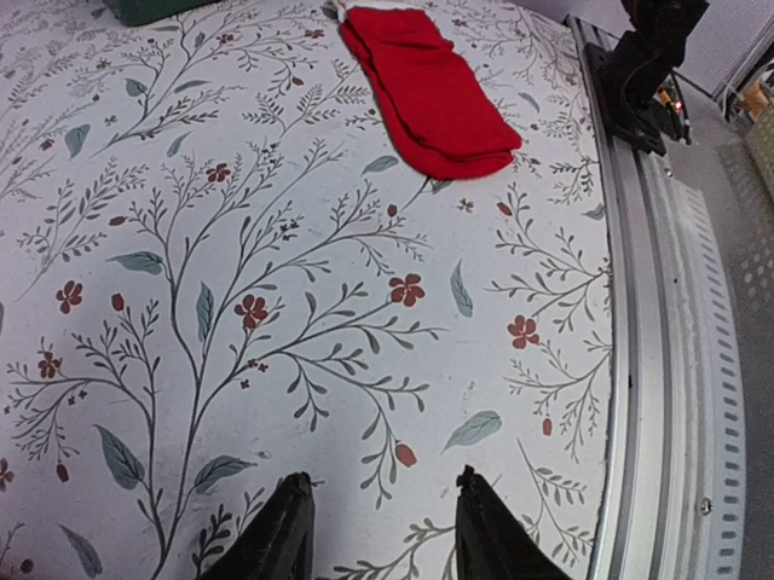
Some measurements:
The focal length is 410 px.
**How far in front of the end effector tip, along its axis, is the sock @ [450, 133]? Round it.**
20 centimetres

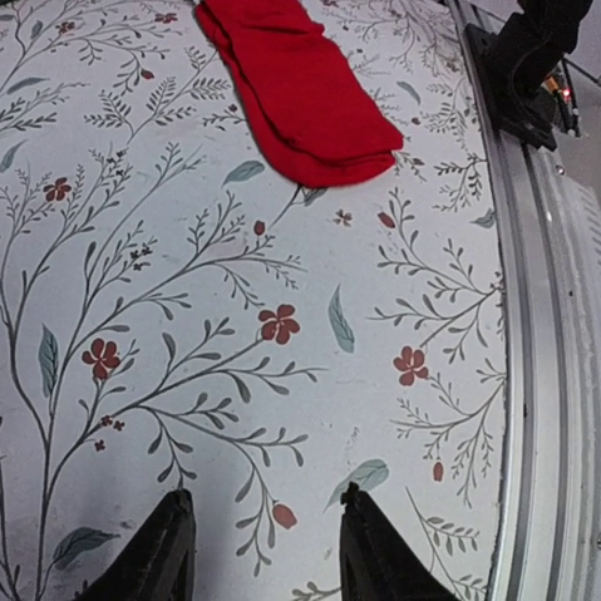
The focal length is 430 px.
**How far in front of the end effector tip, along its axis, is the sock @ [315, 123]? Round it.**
18 centimetres

